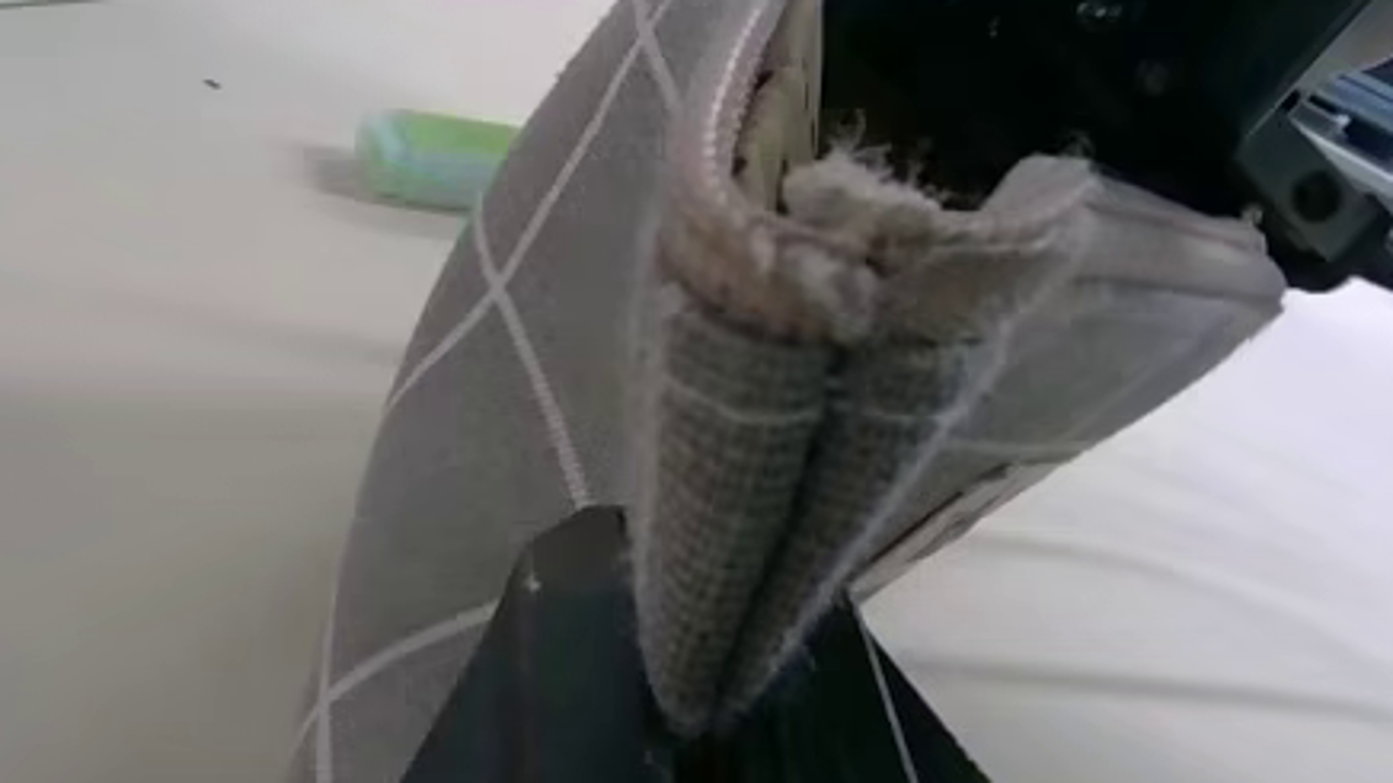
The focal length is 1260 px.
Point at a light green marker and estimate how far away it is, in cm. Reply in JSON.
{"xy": [442, 158], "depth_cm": 28.9}
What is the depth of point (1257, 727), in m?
0.26
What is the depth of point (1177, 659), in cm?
26.9
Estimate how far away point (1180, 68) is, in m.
0.14
